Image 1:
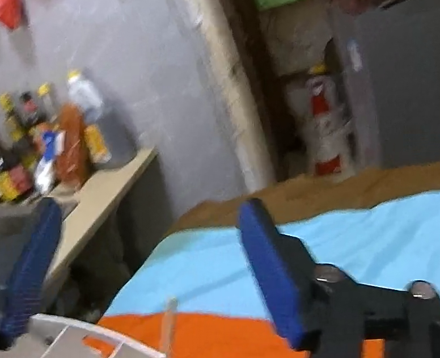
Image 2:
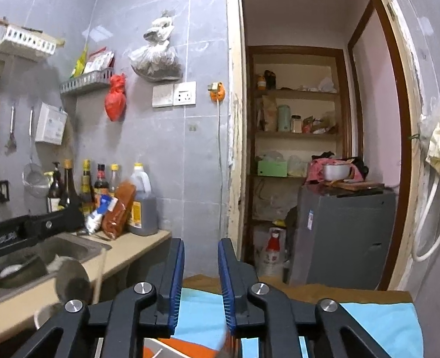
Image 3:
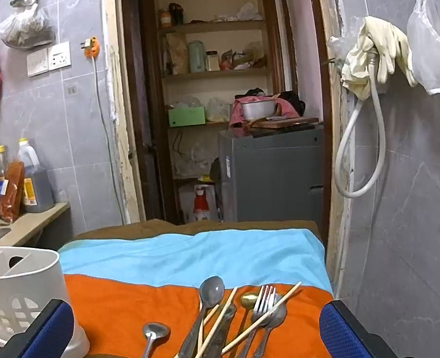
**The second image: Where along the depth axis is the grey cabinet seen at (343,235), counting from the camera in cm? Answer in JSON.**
{"value_cm": 101.4}

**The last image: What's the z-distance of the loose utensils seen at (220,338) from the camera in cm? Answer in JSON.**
{"value_cm": 30.6}

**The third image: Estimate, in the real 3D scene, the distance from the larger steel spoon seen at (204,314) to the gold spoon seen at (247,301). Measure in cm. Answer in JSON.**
{"value_cm": 6.6}

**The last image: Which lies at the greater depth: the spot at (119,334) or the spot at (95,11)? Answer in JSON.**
{"value": "spot at (95,11)"}

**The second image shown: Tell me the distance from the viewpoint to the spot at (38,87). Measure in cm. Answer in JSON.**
{"value_cm": 66.2}

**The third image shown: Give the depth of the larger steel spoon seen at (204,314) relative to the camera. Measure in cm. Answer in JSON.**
{"value_cm": 35.4}

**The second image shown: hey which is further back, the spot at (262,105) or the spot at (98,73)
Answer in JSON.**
{"value": "spot at (262,105)"}

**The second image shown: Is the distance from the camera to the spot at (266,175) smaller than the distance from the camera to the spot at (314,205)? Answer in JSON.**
{"value": false}

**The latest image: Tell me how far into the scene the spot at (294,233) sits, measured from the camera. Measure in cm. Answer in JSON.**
{"value_cm": 51.7}

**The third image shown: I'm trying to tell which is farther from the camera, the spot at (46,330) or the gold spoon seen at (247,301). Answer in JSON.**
{"value": "gold spoon seen at (247,301)"}

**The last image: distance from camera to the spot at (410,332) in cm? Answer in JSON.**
{"value_cm": 63.6}

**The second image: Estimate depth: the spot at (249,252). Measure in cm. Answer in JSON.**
{"value_cm": 199.1}

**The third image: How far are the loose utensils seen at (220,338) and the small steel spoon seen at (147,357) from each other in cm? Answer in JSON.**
{"value_cm": 9.0}

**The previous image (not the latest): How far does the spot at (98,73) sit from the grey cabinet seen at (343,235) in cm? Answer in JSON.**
{"value_cm": 134.8}

